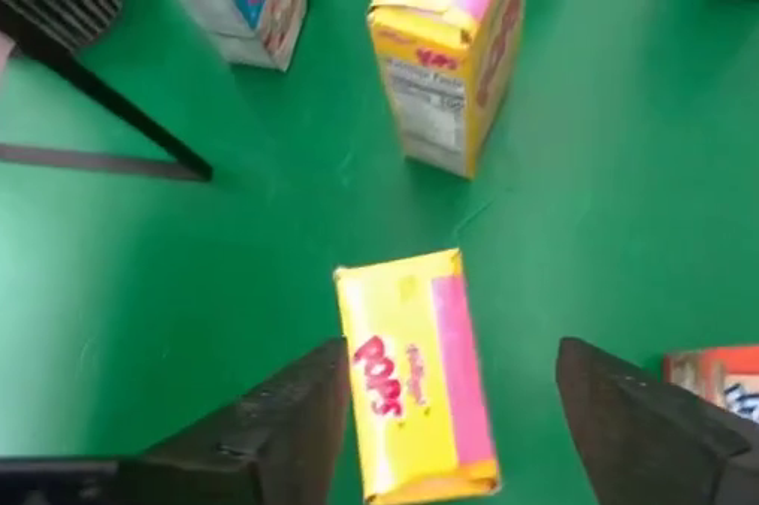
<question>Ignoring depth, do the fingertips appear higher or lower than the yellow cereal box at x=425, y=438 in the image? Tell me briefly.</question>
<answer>In the image, the fingertips appear higher than the yellow cereal box at x=425, y=438.</answer>
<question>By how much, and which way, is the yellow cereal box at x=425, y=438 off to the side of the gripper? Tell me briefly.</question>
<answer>Maybe 0.6 cm left.</answer>
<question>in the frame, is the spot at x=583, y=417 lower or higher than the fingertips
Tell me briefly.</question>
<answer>The spot at x=583, y=417 is lower in the frame.</answer>
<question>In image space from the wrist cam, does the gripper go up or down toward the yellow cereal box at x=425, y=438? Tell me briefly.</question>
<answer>Shift down, then it points at the yellow cereal box at x=425, y=438.</answer>
